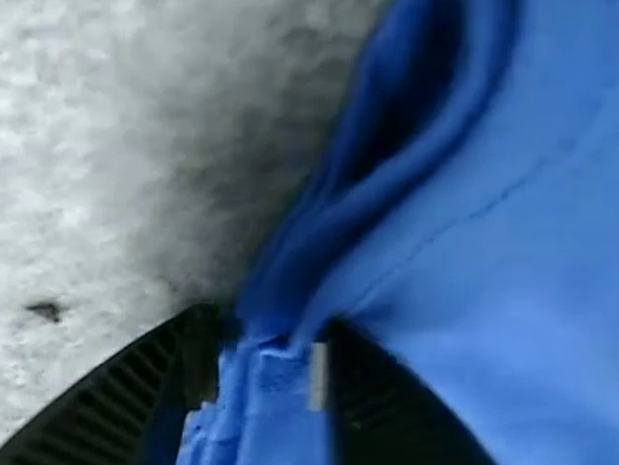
estimated 3D distance, point (29, 440) to point (143, 370)	2.2 cm.
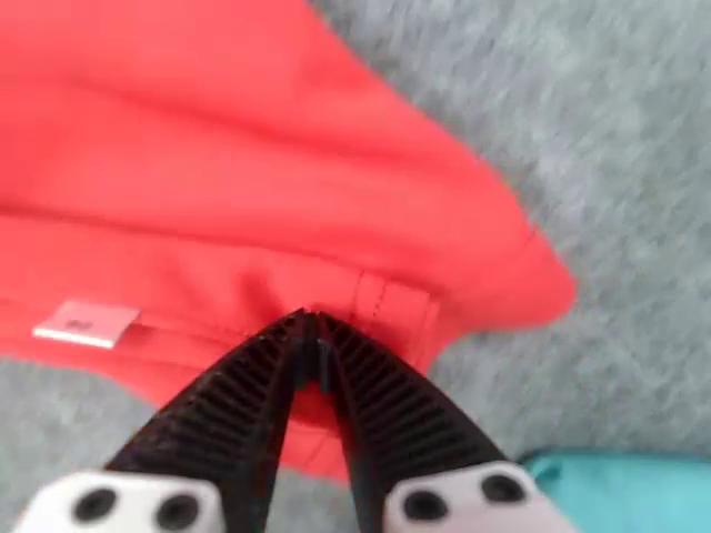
estimated 3D distance, point (59, 157) to point (77, 149)	0.6 cm.
